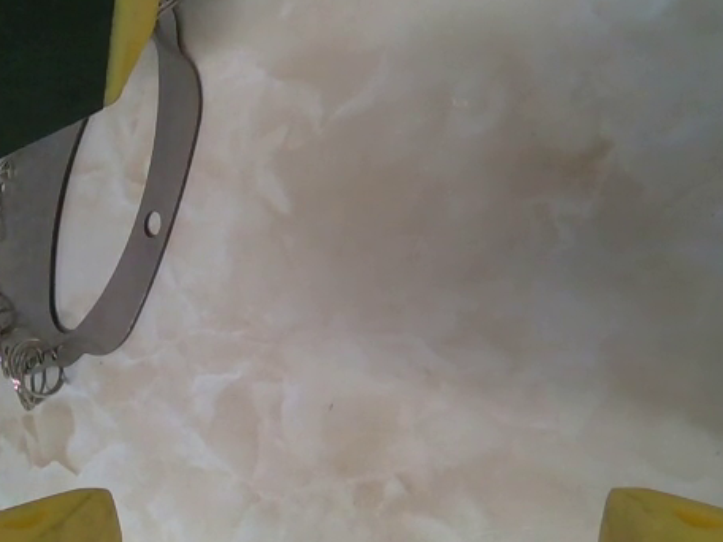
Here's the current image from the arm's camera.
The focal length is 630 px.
[request] From the camera, how far is the surface at (x=373, y=87)? I need it in centimeters.
[reply] Its depth is about 16.2 centimetres.
[request] From the camera, how far is the surface at (x=219, y=487)? I need it in centimeters.
[reply] Its depth is about 18.3 centimetres.
[request] From the camera, how far is the surface at (x=474, y=190)? I need it in centimeters.
[reply] Its depth is about 14.2 centimetres.
[request] From the camera, how far is the surface at (x=298, y=495)? I need it in centimeters.
[reply] Its depth is about 16.5 centimetres.
[request] From the camera, how far is the surface at (x=197, y=121)? I need it in centimeters.
[reply] Its depth is about 20.2 centimetres.
[request] From the camera, how far is the surface at (x=503, y=423)? I need it in centimeters.
[reply] Its depth is about 13.4 centimetres.
[request] What's the range from the camera to the surface at (x=444, y=192)? I need it in centimeters.
[reply] Somewhere near 14.7 centimetres.
[request] What's the 3D distance the surface at (x=503, y=423) to the surface at (x=474, y=190)? I need it in centimeters.
[reply] Looks like 5.2 centimetres.
